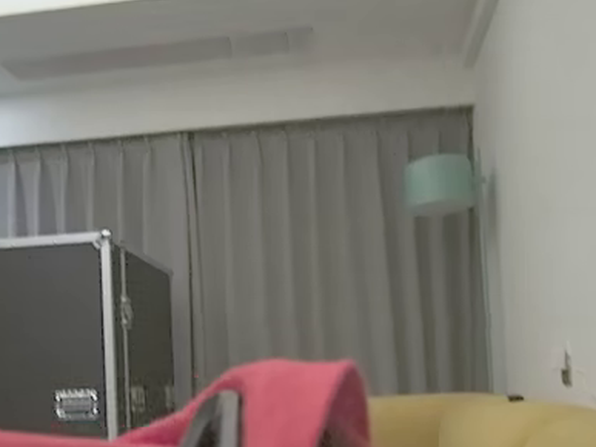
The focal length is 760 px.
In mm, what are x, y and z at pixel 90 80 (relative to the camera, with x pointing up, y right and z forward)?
(723, -1075, 4023)

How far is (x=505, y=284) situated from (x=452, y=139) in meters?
0.977

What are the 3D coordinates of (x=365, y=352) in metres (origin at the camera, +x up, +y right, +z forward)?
(-0.624, 0.327, 3.661)

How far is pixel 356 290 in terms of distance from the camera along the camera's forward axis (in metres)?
3.721

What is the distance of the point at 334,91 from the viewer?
3901 mm

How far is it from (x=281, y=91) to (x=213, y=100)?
0.342 metres

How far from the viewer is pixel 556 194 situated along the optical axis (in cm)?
234.6

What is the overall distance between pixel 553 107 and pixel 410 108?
1.509 meters

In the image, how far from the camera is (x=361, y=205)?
12.529 ft

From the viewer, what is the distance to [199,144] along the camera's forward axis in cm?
394.9

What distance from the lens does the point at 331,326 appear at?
3687 millimetres

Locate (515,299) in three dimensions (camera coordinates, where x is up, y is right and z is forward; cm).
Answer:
(-29.7, 82.9, 296.1)

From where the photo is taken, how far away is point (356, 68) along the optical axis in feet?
12.845

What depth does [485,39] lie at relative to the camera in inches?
136.72

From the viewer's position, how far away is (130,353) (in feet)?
9.147
